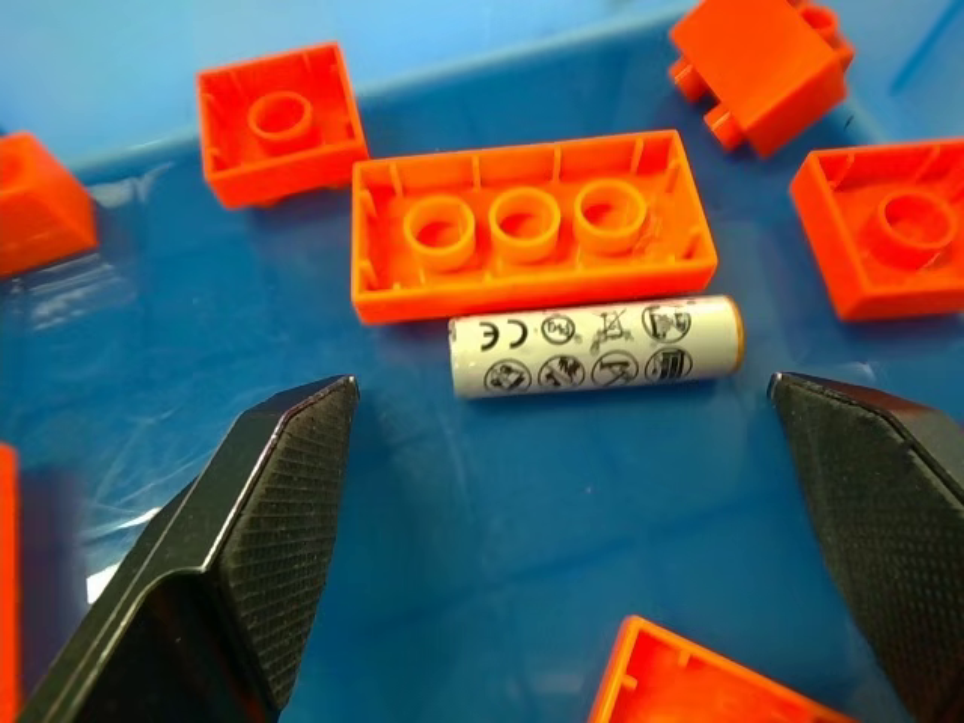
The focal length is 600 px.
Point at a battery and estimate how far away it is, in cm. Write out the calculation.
Location: (668, 339)
Endpoints: (450, 359), (743, 334)
Size in pixels = sqrt((743 - 450)^2 + (359 - 334)^2) = 294 px
Physical size ≈ 5.0 cm
Distance = focal length * physical size / size in pixels = 600 * 5.0 / 294 = 10.2 cm
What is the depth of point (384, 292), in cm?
10.3
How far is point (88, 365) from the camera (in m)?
0.114
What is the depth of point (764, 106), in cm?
11.4
